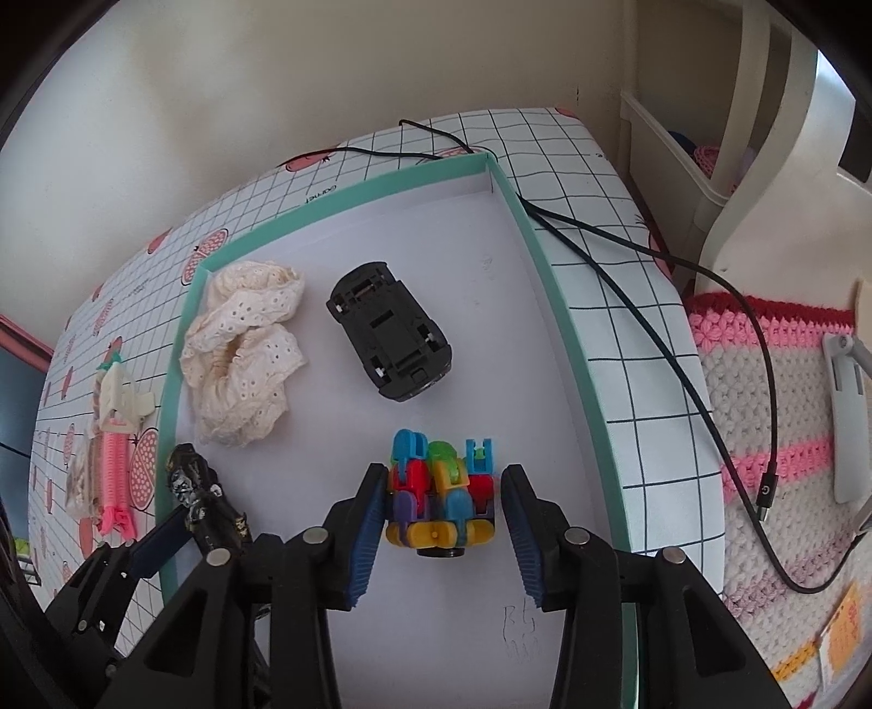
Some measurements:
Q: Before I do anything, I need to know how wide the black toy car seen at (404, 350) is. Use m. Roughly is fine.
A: 0.03
